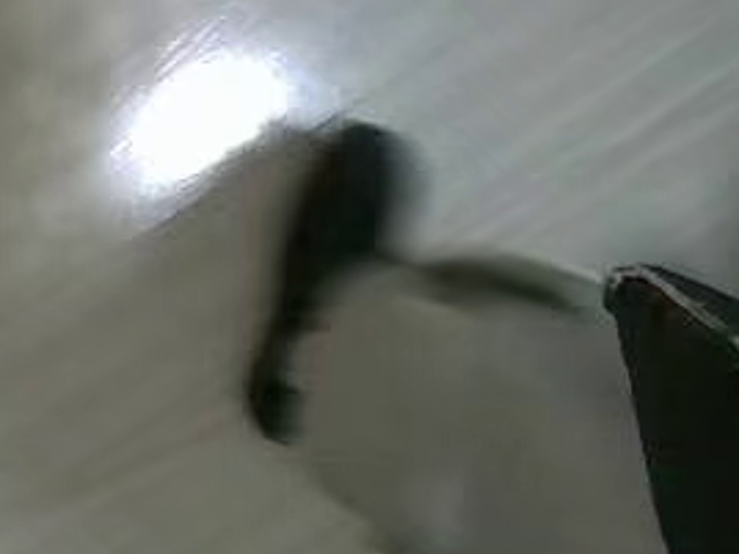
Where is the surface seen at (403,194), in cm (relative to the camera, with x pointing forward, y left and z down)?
(61.1, -1.8, -4.5)

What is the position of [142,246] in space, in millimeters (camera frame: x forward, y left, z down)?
(592, 120, -16)

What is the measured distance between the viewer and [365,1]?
0.596m

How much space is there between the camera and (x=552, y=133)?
0.622 m

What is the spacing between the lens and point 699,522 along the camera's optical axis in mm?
100

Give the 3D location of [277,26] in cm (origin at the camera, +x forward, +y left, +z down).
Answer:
(58.9, 4.9, -13.3)

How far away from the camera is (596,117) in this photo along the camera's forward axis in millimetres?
626

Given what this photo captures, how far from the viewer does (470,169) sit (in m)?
0.616

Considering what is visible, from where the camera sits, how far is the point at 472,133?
61.4 cm

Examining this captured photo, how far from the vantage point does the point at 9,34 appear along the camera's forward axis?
565 millimetres

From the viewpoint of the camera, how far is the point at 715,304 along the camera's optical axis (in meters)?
0.104

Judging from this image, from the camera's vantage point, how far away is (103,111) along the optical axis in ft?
1.900
